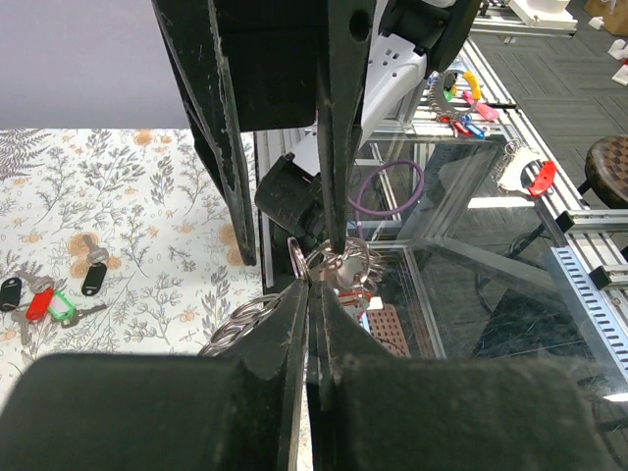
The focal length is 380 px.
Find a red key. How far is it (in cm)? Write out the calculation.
Location: (37, 308)
Opposite edges: (32, 321), (46, 289)
Size in pixels = sqrt((46 - 32)**2 + (321 - 289)**2) = 35 px
True size ~ 4.1 cm
Depth = focal length * true size / size in pixels = 380 * 4.1 / 35 = 44.5 cm
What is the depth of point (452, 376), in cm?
3.3
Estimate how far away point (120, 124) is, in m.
0.708
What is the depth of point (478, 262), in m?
0.593
